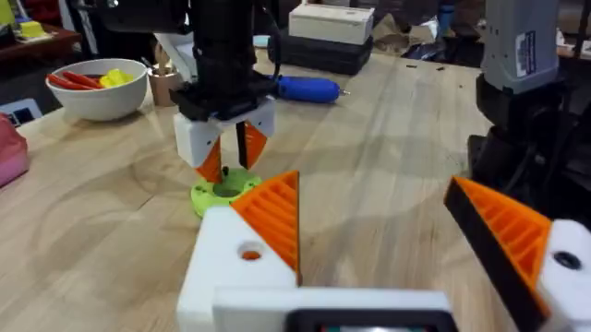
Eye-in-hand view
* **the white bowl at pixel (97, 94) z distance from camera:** 20.2 inches
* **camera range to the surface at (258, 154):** 16.4 inches
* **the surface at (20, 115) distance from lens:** 51.4 inches
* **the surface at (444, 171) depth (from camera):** 19.2 inches
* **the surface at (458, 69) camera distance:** 33.1 inches
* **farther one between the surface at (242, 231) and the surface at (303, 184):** The surface at (303, 184)
